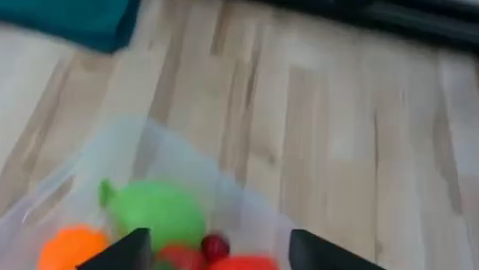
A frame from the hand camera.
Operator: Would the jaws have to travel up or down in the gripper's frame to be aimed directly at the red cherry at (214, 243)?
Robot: down
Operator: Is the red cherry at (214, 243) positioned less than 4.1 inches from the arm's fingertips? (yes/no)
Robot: no
